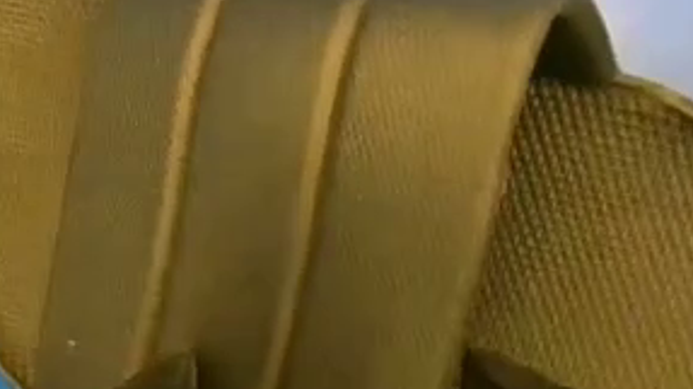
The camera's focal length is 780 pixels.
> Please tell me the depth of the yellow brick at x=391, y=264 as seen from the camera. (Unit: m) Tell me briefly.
I don't see the yellow brick anywhere in the frame.
